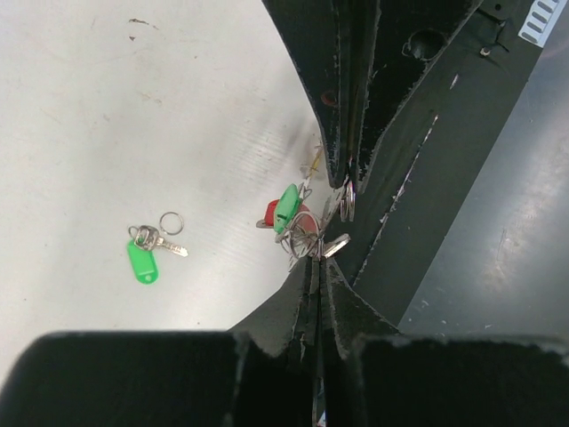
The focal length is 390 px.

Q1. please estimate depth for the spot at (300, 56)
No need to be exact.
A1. about 10 centimetres

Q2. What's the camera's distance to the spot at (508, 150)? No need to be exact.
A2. about 38 centimetres

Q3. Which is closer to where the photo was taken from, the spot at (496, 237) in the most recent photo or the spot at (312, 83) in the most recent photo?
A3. the spot at (312, 83) in the most recent photo

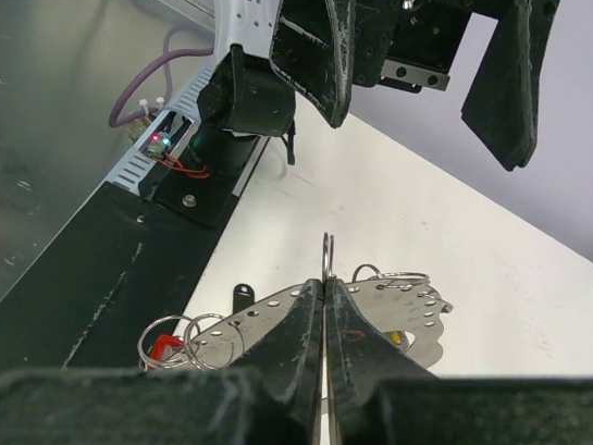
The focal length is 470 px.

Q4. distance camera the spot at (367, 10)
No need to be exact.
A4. about 23 centimetres

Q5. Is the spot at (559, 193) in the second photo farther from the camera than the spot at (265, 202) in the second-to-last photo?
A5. yes

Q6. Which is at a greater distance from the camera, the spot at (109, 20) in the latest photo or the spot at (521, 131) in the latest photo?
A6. the spot at (109, 20) in the latest photo

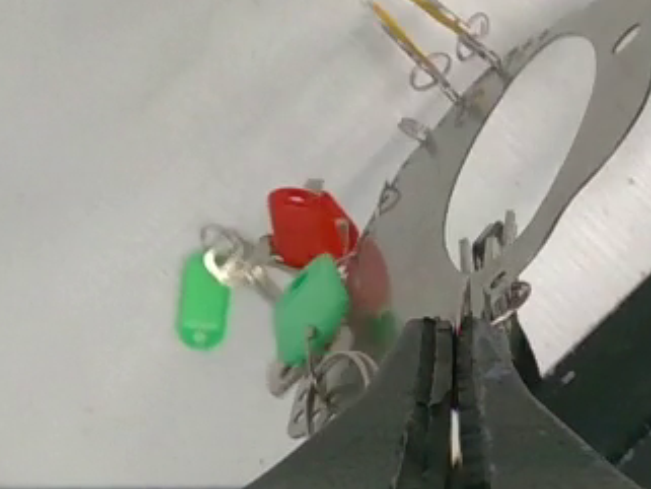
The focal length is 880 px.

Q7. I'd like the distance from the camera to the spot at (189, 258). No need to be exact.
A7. about 43 centimetres

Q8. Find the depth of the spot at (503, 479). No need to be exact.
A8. about 8 centimetres

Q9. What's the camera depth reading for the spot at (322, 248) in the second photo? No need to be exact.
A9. about 56 centimetres

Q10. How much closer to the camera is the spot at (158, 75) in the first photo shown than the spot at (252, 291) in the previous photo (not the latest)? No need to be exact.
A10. 10 centimetres

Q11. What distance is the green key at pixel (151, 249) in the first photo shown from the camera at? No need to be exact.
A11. about 40 centimetres

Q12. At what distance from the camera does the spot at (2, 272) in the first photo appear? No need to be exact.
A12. about 42 centimetres

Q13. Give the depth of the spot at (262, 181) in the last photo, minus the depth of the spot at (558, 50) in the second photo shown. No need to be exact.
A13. -24 centimetres

